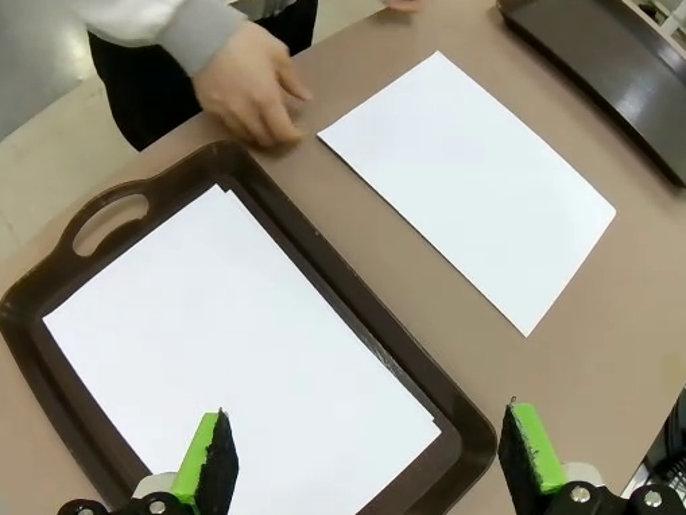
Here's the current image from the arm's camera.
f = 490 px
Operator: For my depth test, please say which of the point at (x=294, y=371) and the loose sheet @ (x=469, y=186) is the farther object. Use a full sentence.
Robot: Of the point at (x=294, y=371) and the loose sheet @ (x=469, y=186), the more distant from the viewpoint is the loose sheet @ (x=469, y=186).
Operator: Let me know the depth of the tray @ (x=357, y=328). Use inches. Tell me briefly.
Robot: From the lens, the tray @ (x=357, y=328) is about 16.7 inches away.
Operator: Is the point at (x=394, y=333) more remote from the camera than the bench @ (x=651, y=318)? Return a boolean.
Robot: false
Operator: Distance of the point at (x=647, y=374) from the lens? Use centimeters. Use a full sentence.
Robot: Along the camera's viewing axis, the point at (x=647, y=374) is 45.3 centimeters out.
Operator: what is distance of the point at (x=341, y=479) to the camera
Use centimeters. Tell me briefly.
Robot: The depth of the point at (x=341, y=479) is 37.7 centimeters.
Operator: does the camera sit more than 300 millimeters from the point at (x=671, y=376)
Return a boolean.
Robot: true
